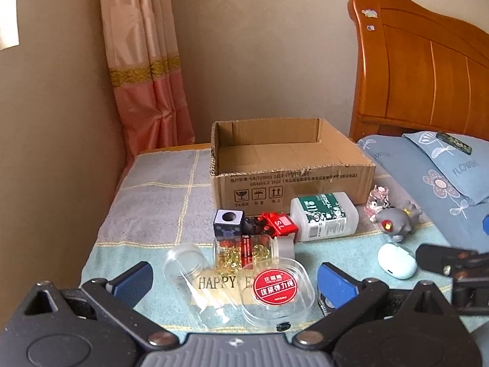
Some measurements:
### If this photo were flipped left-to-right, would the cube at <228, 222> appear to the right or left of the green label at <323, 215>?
right

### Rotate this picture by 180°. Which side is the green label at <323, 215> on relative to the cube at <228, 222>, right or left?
left

